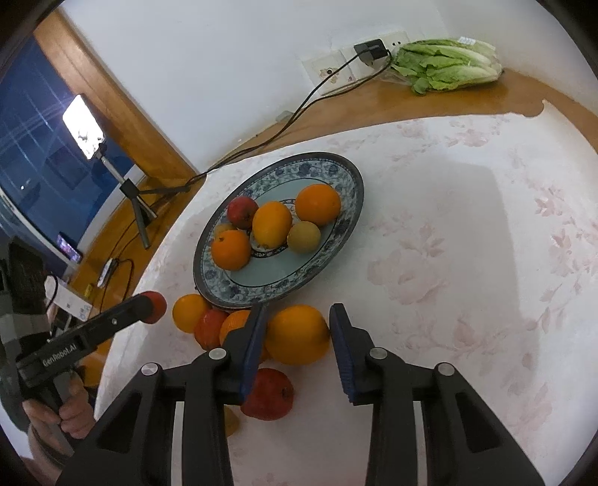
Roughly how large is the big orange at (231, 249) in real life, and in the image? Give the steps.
Physical size ≈ 3.3 cm
Endpoints: (231, 230), (231, 270)
Apparent size = 270 − 230 = 40 px
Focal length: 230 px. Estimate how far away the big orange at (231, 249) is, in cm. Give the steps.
Depth = focal length × physical size ÷ apparent size = 230 × 3.3 ÷ 40 = 19.0 cm
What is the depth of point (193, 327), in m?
0.162
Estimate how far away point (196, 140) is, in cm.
43.0
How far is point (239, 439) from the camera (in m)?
0.109
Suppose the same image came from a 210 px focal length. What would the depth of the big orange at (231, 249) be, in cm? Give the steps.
Depth = focal length × physical size ÷ apparent size = 210 × 3.3 ÷ 40 = 17.3 cm
